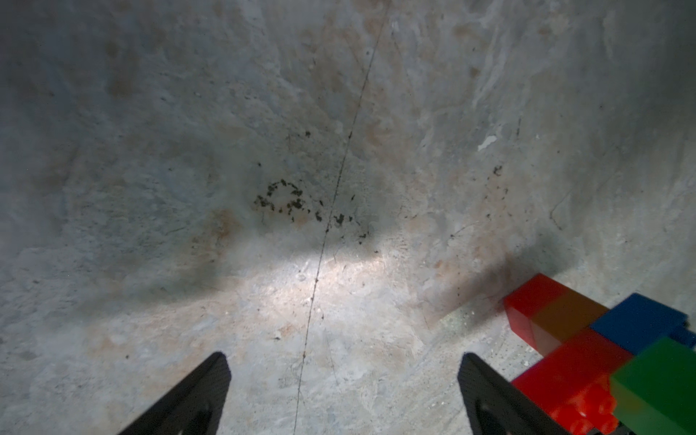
1. How far does point (496, 387) lie from the point of view of this shot?
approx. 74 millimeters
2. Along the viewing direction, how far away is point (468, 174)?
approx. 130 millimeters
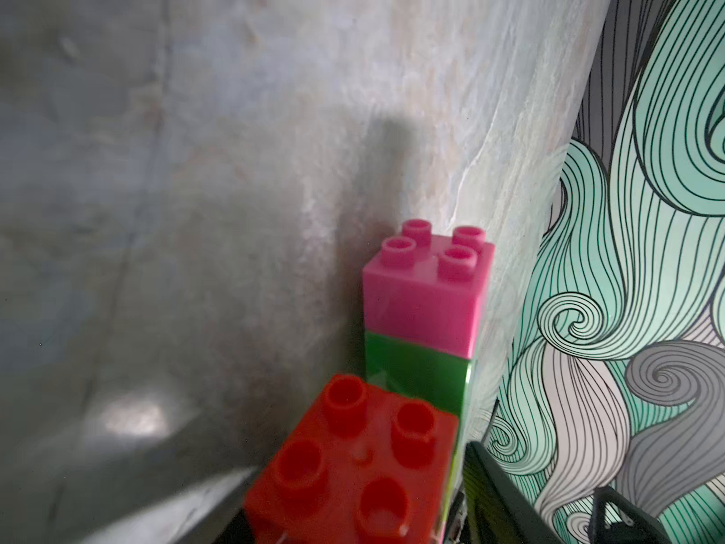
3. How far does point (356, 391) lie from the point of view of this shot?
approx. 79 millimeters
4. Along the viewing direction, how far away is point (210, 410)?
approx. 66 millimeters
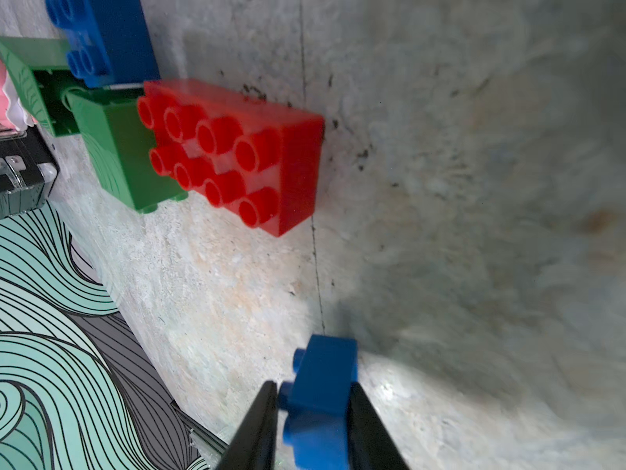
5. How far does point (119, 416) lie from the point of view of this shot?
approx. 441 millimeters
6. Along the viewing direction, how far away is point (439, 232)?
approx. 71 millimeters
